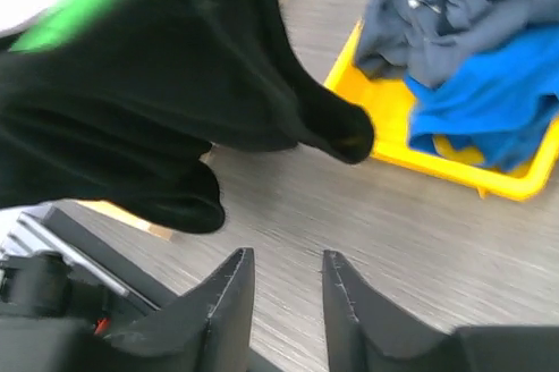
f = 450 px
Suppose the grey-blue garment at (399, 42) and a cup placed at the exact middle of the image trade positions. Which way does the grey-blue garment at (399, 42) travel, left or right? left
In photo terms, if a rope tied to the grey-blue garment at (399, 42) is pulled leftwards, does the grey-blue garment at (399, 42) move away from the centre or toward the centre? toward the centre
